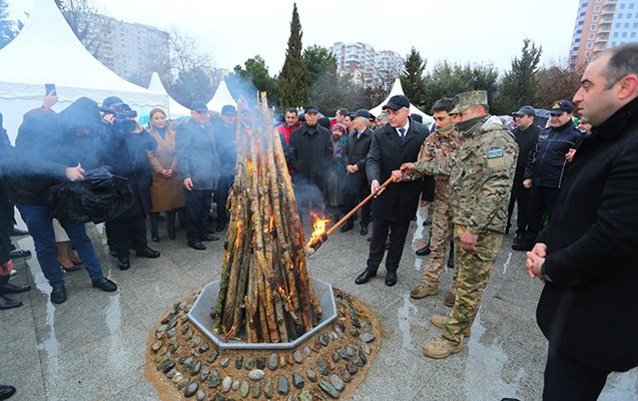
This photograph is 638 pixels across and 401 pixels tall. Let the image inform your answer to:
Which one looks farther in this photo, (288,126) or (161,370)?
(288,126)

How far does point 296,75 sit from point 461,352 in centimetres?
2703

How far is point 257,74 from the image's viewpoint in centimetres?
2342

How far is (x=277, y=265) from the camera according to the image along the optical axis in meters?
2.89

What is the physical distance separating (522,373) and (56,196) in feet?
17.0

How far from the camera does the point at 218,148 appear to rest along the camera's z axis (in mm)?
5820

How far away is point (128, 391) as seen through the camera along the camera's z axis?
102 inches

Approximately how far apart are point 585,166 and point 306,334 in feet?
7.72

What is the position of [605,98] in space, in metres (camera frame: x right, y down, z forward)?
(1.41, -0.50, 1.55)

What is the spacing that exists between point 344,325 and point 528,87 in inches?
1120

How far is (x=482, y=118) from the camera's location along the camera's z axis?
291cm

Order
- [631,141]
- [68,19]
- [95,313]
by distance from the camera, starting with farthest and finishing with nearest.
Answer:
[68,19] > [95,313] > [631,141]

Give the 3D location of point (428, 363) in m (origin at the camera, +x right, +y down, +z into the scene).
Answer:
(1.02, 1.52, 2.93)

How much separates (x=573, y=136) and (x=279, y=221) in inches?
202

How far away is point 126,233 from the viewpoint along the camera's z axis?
485 centimetres

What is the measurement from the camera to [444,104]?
3.81 metres

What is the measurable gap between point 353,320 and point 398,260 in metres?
1.33

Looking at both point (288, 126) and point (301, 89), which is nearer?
point (288, 126)

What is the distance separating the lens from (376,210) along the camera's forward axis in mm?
4246

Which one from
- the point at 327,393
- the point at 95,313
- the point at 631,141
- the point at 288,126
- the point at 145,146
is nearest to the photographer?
the point at 631,141

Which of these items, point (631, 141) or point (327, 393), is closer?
point (631, 141)

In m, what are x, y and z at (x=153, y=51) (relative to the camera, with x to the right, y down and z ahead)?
(-20.53, -18.48, 38.94)

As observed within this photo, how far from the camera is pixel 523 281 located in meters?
4.55
